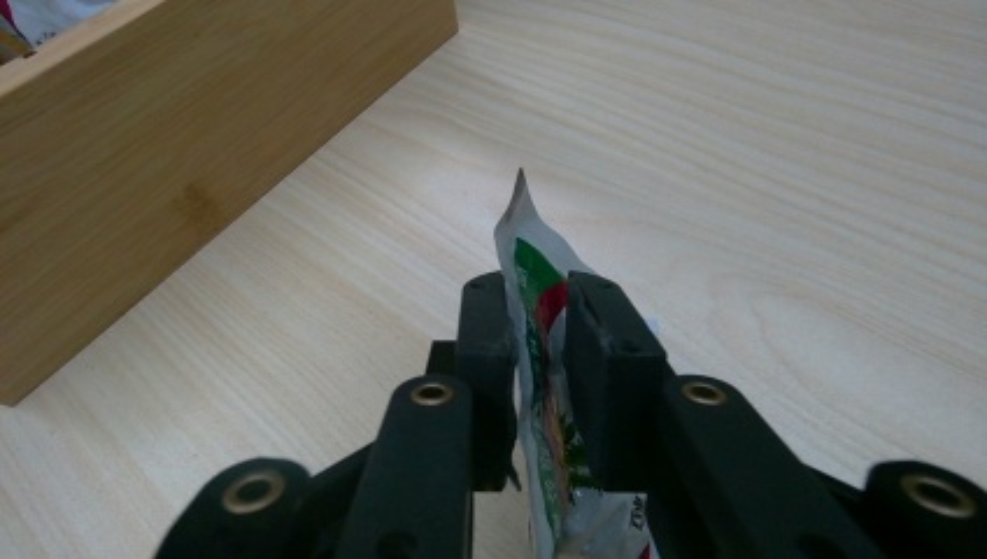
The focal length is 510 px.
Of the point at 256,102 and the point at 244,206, the point at 244,206 is lower.
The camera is 0.143 m above the table.
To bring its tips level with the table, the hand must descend 0.044 m.
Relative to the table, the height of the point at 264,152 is 0.015 m.
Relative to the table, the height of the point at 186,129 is 0.040 m.
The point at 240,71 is 0.045 m above the table.
